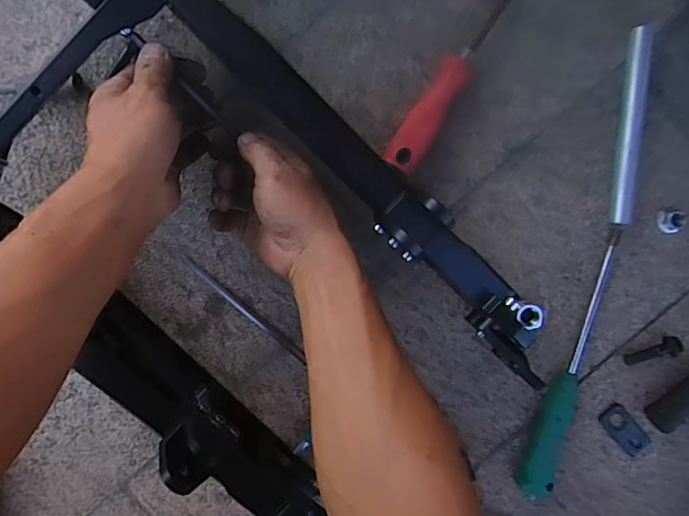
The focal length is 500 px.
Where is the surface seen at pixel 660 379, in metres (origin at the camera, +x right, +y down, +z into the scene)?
(0.283, 0.110, 0.447)

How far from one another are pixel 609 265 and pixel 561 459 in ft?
0.60

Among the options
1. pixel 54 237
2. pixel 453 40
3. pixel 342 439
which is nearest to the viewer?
pixel 54 237

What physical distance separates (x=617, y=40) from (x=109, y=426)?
1.844 feet

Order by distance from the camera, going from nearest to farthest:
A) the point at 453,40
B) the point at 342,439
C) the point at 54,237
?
the point at 54,237
the point at 342,439
the point at 453,40

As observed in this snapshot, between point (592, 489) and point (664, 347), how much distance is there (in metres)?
0.15

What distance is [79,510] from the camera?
459mm

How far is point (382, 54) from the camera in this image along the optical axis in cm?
43.2

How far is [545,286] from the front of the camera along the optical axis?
45.0 centimetres

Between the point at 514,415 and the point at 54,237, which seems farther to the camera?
the point at 514,415

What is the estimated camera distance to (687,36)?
42.1 cm

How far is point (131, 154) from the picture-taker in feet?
0.97

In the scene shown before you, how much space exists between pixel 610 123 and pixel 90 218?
0.41m

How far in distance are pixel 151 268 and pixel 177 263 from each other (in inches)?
0.92

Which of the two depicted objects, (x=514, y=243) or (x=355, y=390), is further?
(x=514, y=243)

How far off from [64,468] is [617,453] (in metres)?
0.51

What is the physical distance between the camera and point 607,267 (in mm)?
448

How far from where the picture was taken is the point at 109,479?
0.46 m

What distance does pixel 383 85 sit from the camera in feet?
1.42

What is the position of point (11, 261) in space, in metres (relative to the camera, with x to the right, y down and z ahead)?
(-0.168, 0.002, 0.250)

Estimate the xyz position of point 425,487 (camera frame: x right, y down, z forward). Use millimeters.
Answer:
(45, 127, 274)

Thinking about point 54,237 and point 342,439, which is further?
point 342,439

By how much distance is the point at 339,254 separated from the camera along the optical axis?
0.35m
